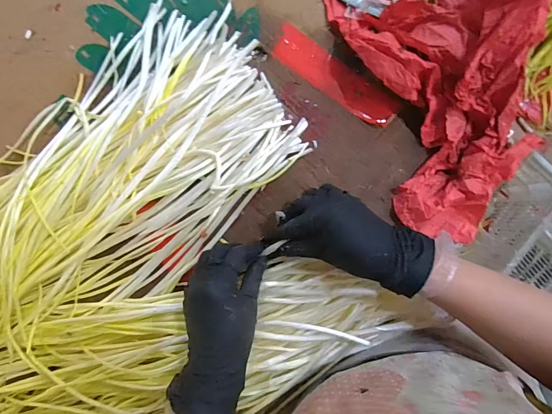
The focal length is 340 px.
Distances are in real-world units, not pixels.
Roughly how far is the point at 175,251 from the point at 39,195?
145mm

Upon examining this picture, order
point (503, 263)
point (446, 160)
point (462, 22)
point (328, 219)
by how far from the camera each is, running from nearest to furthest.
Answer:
point (328, 219) → point (462, 22) → point (446, 160) → point (503, 263)

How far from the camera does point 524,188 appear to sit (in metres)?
1.100

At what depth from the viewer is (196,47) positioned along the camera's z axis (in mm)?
371

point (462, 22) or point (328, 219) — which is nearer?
point (328, 219)

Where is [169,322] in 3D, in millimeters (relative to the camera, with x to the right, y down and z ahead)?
(-112, 120, 368)

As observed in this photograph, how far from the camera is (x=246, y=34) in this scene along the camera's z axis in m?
0.391

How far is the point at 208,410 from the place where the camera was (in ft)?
0.968

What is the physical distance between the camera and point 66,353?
1.194ft

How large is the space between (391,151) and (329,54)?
0.138 m

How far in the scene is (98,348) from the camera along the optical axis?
355mm

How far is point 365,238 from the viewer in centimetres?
30.0

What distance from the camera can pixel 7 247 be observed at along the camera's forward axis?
0.334 m

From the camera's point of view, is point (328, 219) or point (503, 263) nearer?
point (328, 219)

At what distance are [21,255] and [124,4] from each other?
295 millimetres

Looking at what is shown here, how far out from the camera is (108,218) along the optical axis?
0.363 meters

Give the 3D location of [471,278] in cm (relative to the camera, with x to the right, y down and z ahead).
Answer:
(15.8, 5.7, 28.4)

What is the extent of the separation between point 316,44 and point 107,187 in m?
0.288

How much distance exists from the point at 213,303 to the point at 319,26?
33.3 cm

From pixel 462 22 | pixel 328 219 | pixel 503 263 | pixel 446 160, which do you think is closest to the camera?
pixel 328 219

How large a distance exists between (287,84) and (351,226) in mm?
194

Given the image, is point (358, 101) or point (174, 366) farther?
point (358, 101)

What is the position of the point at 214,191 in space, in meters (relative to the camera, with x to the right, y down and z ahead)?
(-0.068, -0.018, 0.376)
